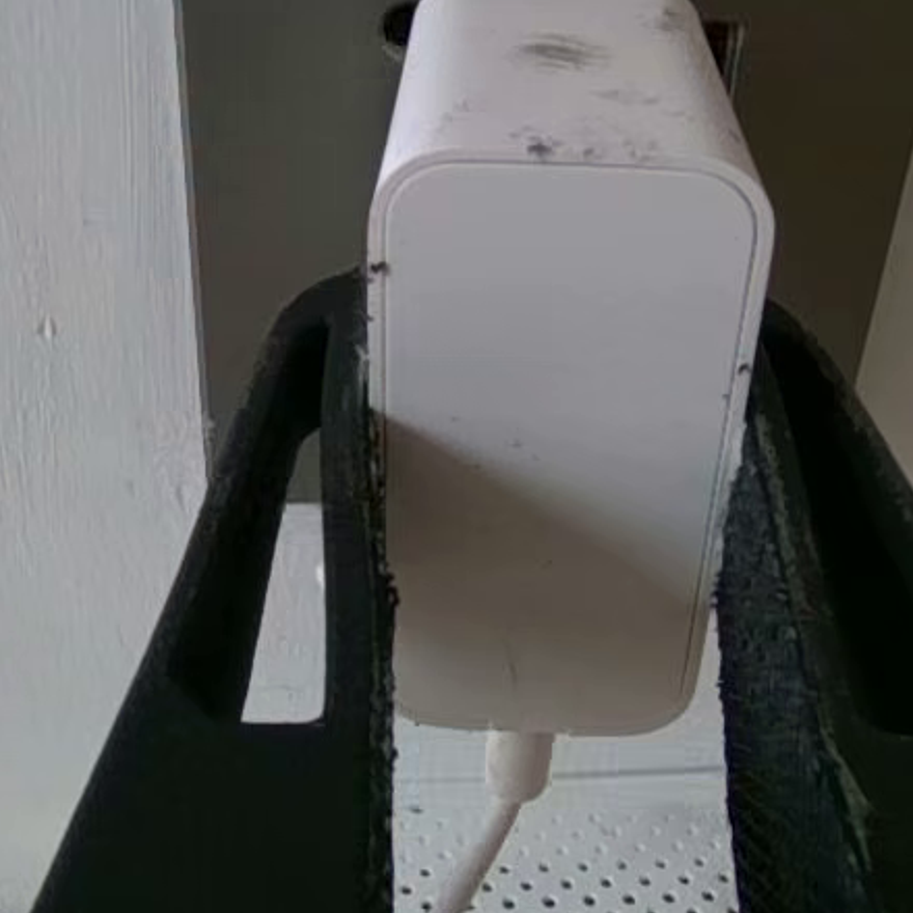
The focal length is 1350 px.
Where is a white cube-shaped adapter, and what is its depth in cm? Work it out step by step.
Position in the image: (571, 208)
Edge pixels: (367, 342), (750, 365)
Size in pixels = sqrt((750 - 367)^2 + (365 - 342)^2) = 384 px
Real size ≈ 3.0 cm
Distance from the camera = focal length * real size / size in pixels = 1350 * 3.0 / 384 = 10.5 cm
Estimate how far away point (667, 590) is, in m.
0.12
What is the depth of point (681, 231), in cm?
9.9
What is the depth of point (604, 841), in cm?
21.9
